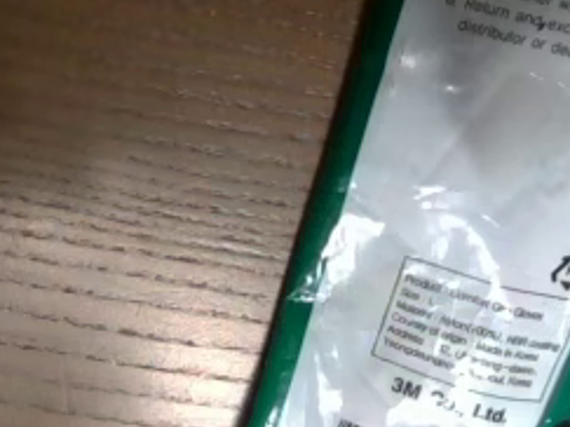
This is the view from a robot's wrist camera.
depth from camera for the spot at (62, 104)
1: 7.9 centimeters
2: 2.8 centimeters
3: 4.7 centimeters
4: 13.4 centimeters
Answer: 4: 13.4 centimeters
Could you estimate how far the spot at (57, 170) is from the camera?
1: 22.2 centimeters
2: 13.9 centimeters
Answer: 2: 13.9 centimeters
In this picture, how far from the camera is the spot at (92, 214)?
1: 7.9 centimeters
2: 14.2 centimeters
Answer: 2: 14.2 centimeters
How far off is the spot at (329, 193) from whoever took this picture?
1: 14.0 centimeters
2: 30.2 centimeters
Answer: 1: 14.0 centimeters
At what distance from the camera does the spot at (19, 409) appear?
1: 10.3 centimeters
2: 15.6 centimeters
Answer: 2: 15.6 centimeters
